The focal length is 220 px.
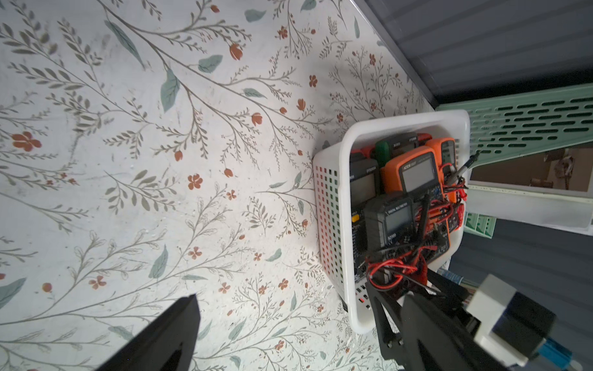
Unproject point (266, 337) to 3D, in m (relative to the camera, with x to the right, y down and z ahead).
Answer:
(-0.045, 0.215, 0.332)

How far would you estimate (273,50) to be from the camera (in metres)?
0.281

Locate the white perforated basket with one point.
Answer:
(334, 225)

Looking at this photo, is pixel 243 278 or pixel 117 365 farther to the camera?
pixel 243 278

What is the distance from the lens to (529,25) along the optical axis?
1.101ft

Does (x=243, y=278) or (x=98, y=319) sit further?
(x=243, y=278)

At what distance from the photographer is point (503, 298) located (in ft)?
0.621

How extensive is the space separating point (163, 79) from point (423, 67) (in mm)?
516

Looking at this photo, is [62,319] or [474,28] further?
[474,28]

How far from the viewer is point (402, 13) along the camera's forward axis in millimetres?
392

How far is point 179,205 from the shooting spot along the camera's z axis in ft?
0.794

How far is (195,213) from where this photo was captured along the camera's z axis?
0.829 feet

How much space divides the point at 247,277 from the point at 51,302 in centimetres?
18.5

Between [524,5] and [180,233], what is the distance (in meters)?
0.556

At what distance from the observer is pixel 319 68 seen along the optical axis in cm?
32.6

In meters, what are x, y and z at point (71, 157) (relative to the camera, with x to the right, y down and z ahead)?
(-0.195, -0.023, 0.189)

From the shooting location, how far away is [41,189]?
0.182 metres

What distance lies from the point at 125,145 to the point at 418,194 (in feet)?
1.203
